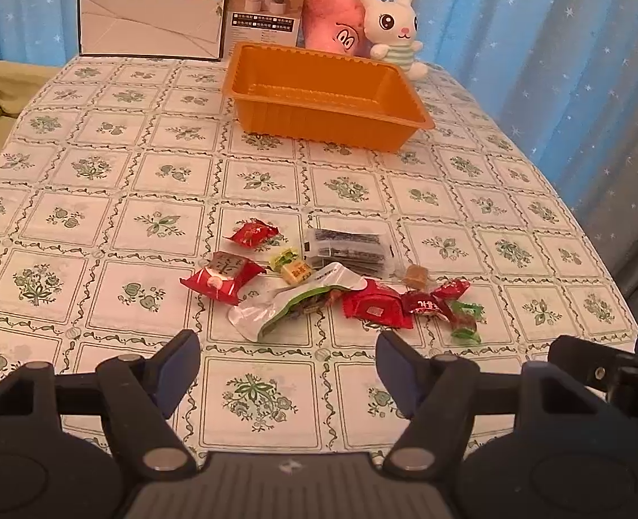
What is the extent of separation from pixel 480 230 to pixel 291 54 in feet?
1.309

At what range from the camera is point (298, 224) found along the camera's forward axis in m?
0.443

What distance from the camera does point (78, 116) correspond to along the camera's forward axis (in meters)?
0.497

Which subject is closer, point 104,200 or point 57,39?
point 104,200

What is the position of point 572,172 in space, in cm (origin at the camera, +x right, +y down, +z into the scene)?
(82.3, -26.5, 116.8)

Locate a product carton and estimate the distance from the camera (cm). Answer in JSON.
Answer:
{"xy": [267, 0], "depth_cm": 64.0}

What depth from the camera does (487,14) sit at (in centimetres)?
87.1

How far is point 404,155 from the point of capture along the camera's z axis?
22.99 inches

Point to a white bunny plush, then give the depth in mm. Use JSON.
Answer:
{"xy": [394, 28], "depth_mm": 682}

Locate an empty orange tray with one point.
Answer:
(326, 96)

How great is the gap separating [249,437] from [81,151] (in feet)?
1.294

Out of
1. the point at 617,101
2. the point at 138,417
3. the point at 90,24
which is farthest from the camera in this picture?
the point at 617,101

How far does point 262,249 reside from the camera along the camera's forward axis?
1.335ft

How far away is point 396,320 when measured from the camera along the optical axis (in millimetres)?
366

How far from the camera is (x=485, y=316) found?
1.324ft

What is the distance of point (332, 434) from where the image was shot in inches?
11.60

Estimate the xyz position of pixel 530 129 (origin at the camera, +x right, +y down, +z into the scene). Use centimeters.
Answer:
(59.3, -35.1, 103.1)

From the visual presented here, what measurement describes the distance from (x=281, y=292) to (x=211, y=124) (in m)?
0.300

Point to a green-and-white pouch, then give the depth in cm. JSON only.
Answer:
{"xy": [298, 295], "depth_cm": 34.0}

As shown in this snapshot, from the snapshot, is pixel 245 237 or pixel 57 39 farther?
pixel 57 39

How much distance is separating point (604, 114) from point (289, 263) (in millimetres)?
1150

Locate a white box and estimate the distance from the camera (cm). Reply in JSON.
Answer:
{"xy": [151, 25], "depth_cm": 62.2}

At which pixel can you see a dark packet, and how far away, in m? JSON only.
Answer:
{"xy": [349, 252], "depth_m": 0.399}
